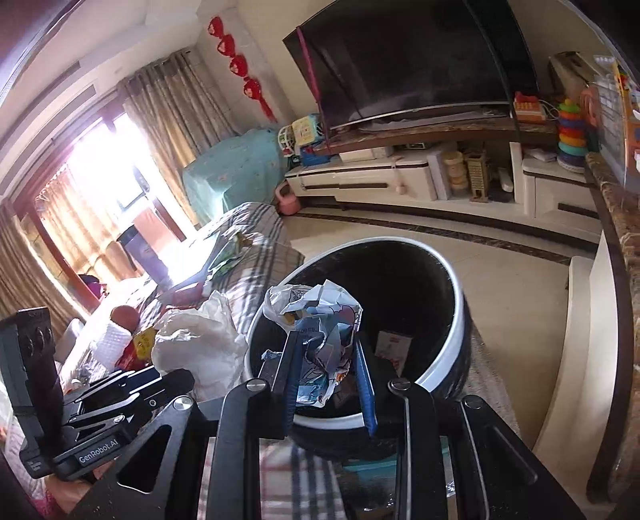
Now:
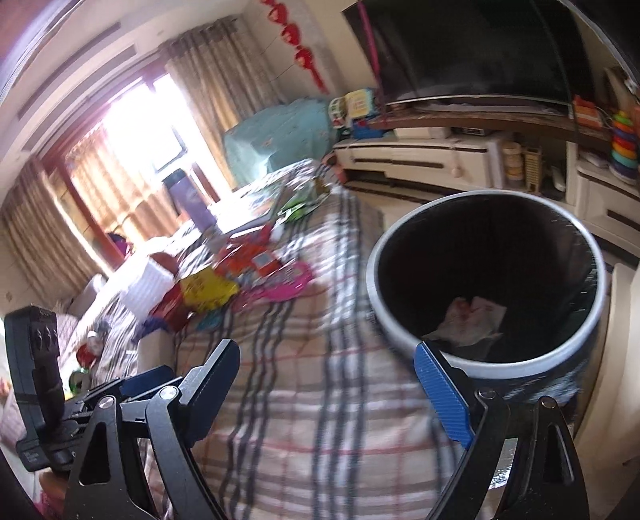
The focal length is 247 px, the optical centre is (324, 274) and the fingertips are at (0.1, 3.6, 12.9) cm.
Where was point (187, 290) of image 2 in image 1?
[138, 347]
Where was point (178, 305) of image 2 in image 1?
[134, 358]
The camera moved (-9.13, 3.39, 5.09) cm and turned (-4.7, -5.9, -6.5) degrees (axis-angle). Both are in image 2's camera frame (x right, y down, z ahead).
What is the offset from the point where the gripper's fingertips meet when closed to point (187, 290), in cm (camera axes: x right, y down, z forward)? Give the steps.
Same point in image 1: (138, 347)
Lens distortion: too large to triangulate
Depth ≈ 25.5 cm
Right of the camera ≈ -16.1 cm
Down from the camera ≈ 1.8 cm
Offset = (right, down, depth) − fingertips = (-16.1, 1.8, 25.5) − (0.1, 3.6, 12.9) = (-16.2, -1.8, 12.6) cm
Is that point where the fingertips would close? no
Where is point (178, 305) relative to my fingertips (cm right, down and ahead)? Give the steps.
Same point in image 1: (134, 358)
Lens distortion: too large to triangulate
Depth ≈ 25.7 cm
Right of the camera ≈ -17.6 cm
Down from the camera ≈ 3.6 cm
Offset = (right, down, depth) − fingertips = (-17.6, 3.6, 25.7) − (0.1, 3.6, 12.9) = (-17.7, 0.0, 12.8) cm
Is that point where the fingertips would close? no
